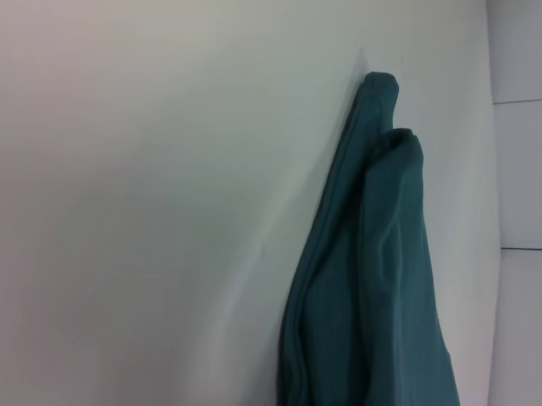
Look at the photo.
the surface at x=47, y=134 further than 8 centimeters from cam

yes

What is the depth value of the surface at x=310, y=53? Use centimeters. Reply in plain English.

Relative to the camera, the surface at x=310, y=53 sits at a depth of 21.6 centimeters.

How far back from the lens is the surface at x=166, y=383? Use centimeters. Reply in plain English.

The surface at x=166, y=383 appears at a camera distance of 13.7 centimeters.

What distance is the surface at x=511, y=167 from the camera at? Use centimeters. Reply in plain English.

Relative to the camera, the surface at x=511, y=167 sits at a depth of 101.1 centimeters.

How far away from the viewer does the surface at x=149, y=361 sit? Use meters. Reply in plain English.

The surface at x=149, y=361 is at a depth of 0.131 meters.

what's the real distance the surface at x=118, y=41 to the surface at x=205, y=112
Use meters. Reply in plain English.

Measured point to point, the surface at x=118, y=41 and the surface at x=205, y=112 are 0.036 meters apart.

